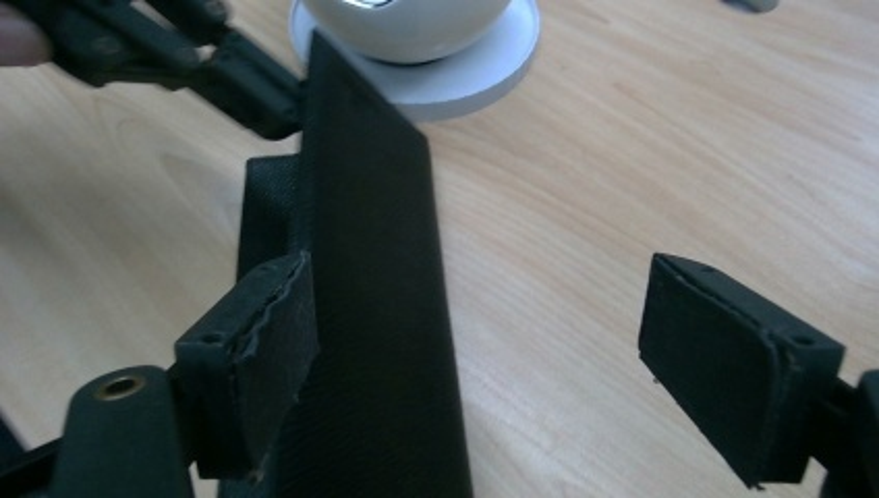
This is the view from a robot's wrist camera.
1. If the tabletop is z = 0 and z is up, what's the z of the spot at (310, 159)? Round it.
It's 8 cm up.
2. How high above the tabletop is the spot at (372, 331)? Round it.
Its height is 5 cm.
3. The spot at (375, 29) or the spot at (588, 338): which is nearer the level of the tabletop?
The spot at (588, 338) is lower.
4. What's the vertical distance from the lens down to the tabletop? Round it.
The camera is at 21 cm.
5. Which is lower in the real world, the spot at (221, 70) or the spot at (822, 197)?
The spot at (822, 197) is lower.
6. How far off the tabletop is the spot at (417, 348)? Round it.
Its height is 3 cm.
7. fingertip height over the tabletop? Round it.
I'd estimate 11 cm.
